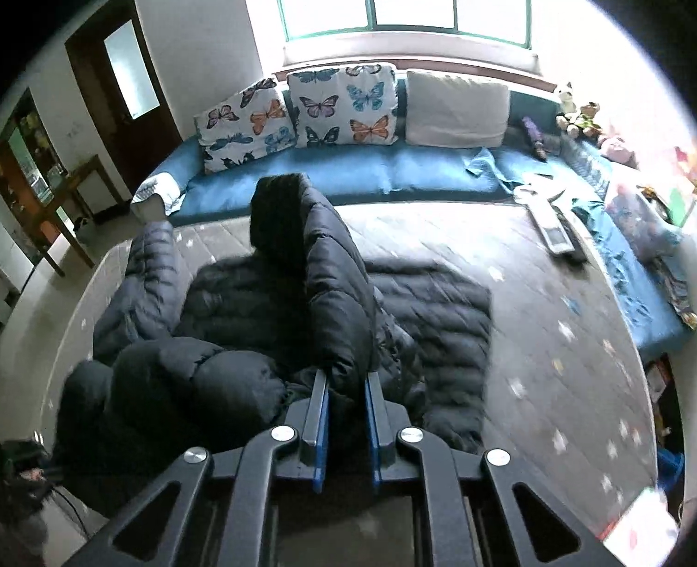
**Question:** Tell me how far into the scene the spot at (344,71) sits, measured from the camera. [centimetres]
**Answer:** The depth is 122.8 centimetres.

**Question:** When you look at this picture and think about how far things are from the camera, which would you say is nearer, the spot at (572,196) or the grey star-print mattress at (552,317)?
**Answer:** The grey star-print mattress at (552,317), it seems.

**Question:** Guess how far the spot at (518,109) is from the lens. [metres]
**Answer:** The camera is 1.241 metres from the spot at (518,109).

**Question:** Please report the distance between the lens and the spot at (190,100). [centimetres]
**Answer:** 170.8 centimetres or so.

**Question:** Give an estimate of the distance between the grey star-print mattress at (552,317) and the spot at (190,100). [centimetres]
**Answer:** It's about 261.2 centimetres.

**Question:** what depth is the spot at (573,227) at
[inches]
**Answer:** Somewhere near 15.7 inches.

